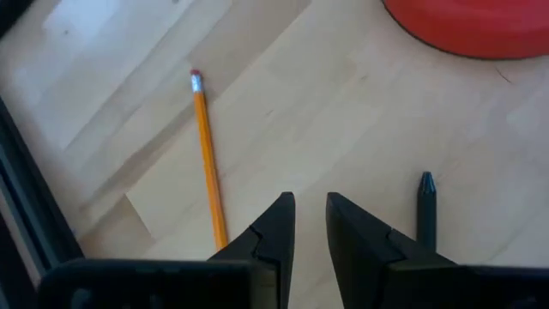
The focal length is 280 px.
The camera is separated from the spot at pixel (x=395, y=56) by 17 centimeters.
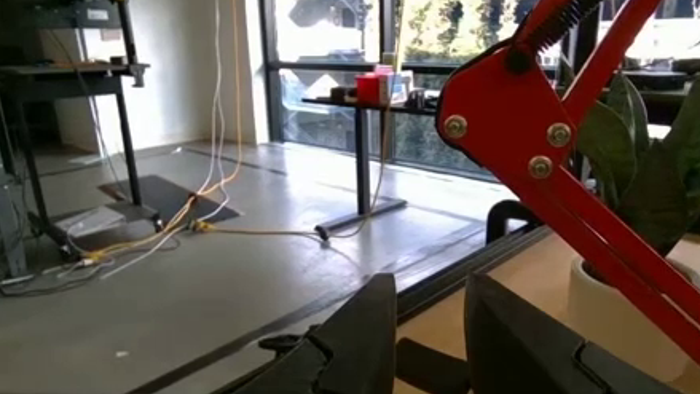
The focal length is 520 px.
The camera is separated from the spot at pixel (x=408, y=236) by 285 centimeters.
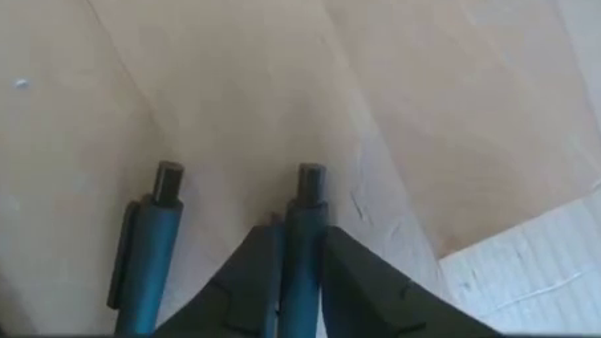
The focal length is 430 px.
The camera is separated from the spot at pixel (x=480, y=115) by 10 centimeters.
